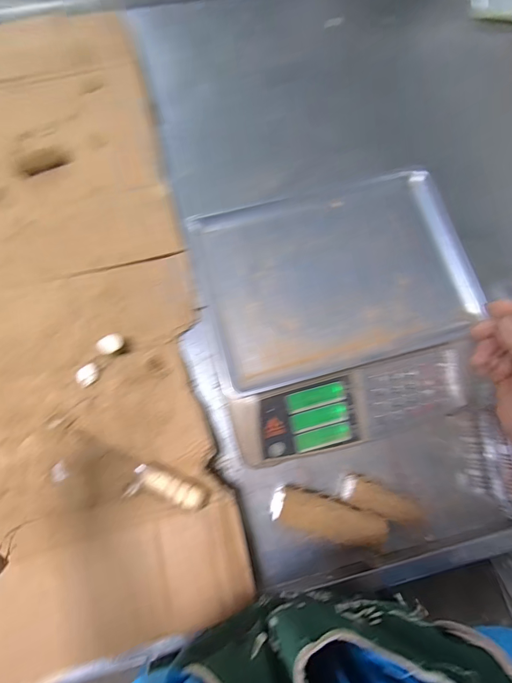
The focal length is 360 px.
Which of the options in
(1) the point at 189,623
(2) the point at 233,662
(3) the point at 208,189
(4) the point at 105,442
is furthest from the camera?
(3) the point at 208,189

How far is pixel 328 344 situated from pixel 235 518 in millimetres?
244

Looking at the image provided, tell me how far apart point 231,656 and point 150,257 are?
0.49 m

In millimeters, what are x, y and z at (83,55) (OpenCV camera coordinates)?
(-295, -490, 615)

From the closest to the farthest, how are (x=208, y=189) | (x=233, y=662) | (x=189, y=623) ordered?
(x=233, y=662) → (x=189, y=623) → (x=208, y=189)

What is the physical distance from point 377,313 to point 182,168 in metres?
0.41

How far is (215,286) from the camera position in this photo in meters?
0.45

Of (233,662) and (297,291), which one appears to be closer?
(233,662)

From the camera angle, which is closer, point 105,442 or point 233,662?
point 233,662

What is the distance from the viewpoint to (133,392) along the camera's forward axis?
20.10 inches

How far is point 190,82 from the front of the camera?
638mm

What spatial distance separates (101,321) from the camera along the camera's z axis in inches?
21.29

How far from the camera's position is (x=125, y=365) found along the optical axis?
20.43 inches

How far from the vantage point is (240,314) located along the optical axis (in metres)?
0.45

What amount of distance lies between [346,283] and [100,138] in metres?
0.48

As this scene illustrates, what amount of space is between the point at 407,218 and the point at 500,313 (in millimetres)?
187

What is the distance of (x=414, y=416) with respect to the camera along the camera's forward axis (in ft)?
1.60

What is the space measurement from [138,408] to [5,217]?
374 millimetres

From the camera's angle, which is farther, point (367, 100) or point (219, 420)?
point (367, 100)

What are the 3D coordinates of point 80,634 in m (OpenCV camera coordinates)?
(-0.199, 0.331, 0.406)

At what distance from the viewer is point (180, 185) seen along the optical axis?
593mm

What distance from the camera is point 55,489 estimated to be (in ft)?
1.55

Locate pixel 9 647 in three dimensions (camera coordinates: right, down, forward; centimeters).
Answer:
(-27.7, 34.3, 40.4)
